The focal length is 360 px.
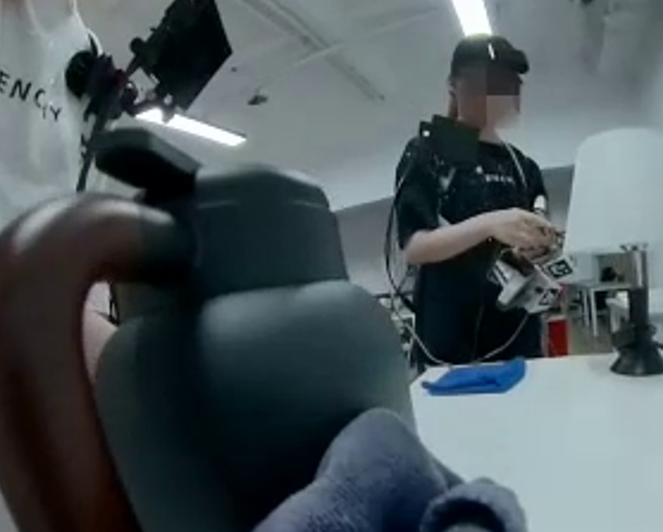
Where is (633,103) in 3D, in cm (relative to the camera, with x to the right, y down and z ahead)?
(310.0, -210.4, 314.9)

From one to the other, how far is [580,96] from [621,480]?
15.285 feet

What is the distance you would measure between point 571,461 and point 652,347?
332 mm

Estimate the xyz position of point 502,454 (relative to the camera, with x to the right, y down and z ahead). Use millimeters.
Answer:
(152, 173, 276)

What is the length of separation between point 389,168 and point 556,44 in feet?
7.994

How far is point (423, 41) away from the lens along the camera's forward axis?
3.717 meters

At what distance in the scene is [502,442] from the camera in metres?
0.301

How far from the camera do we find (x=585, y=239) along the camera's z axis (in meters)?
0.454

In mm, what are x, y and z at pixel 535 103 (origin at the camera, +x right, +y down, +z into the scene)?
(2156, -2020, 3757)

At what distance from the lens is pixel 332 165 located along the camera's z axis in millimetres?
5263

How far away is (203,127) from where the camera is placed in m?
4.126

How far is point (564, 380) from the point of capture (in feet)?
1.447

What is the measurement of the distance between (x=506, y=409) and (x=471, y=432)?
0.082m

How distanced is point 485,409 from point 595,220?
1.058ft

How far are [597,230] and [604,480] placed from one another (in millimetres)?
379

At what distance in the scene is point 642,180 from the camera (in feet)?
1.248

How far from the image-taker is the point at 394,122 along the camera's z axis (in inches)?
187.11

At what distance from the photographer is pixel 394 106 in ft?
15.486
